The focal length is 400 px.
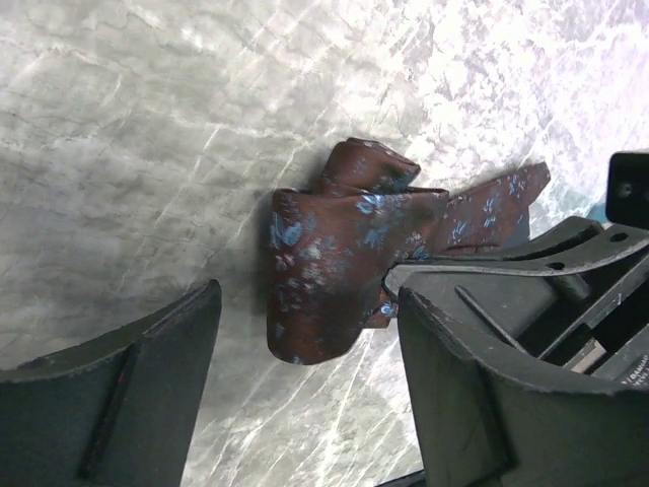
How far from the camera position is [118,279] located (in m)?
0.13

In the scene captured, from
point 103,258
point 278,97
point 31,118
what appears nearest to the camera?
point 31,118

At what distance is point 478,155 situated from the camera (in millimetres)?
255

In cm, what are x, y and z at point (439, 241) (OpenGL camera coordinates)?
(7.0, 0.2, -24.0)

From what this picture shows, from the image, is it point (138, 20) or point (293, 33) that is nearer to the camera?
point (138, 20)

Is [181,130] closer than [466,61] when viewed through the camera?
Yes

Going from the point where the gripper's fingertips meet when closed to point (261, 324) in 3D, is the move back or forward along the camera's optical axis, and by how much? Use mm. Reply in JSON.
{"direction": "forward", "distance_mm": 27}

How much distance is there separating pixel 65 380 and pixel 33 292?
0.07 m

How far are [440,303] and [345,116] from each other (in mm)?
95

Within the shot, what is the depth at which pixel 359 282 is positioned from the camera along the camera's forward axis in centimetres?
16.1

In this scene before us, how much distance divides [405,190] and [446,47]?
8.8 centimetres

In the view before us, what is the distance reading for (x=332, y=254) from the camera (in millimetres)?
149

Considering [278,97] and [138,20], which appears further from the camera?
[278,97]

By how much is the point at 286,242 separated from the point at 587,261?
0.441ft

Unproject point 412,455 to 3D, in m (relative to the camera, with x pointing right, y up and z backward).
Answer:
(0.080, -0.188, -0.355)

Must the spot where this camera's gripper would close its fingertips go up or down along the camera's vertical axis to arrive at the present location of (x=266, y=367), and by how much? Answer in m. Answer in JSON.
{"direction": "down", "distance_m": 0.040}

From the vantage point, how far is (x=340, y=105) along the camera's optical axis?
0.539 ft

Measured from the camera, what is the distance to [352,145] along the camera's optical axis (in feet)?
0.49

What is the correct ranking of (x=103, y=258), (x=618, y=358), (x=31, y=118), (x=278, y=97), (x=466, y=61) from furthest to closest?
(x=466, y=61) > (x=618, y=358) > (x=278, y=97) > (x=103, y=258) > (x=31, y=118)

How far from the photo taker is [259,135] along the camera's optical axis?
0.472ft

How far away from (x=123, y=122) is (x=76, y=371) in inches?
2.93

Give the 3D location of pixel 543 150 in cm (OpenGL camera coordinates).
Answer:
(18.2, 7.9, -32.5)

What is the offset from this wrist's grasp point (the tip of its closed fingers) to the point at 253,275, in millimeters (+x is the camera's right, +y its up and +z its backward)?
(-23, 6, -14)

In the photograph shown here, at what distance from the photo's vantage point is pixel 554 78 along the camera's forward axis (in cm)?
29.4

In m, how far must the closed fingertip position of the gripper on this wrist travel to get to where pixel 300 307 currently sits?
0.008

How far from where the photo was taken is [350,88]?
165mm

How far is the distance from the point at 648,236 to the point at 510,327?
71mm
